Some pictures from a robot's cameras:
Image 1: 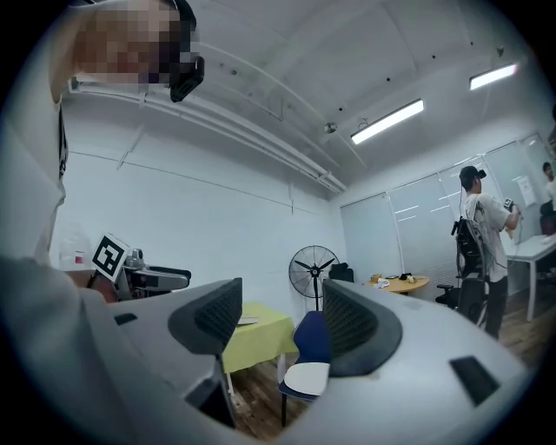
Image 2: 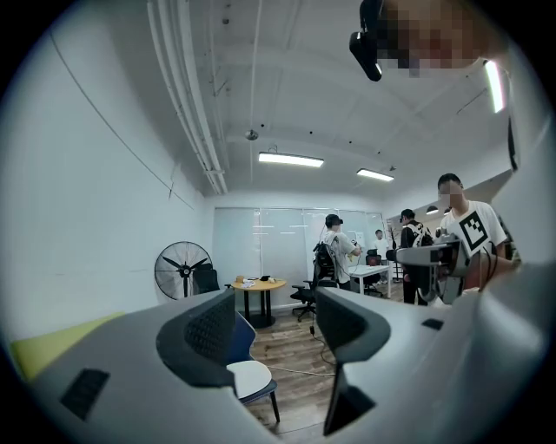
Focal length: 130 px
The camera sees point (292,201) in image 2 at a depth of 3.49m.
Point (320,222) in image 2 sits 3.48m from the camera.
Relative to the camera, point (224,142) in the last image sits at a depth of 2.14m.
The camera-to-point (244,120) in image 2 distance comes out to 2.30m.
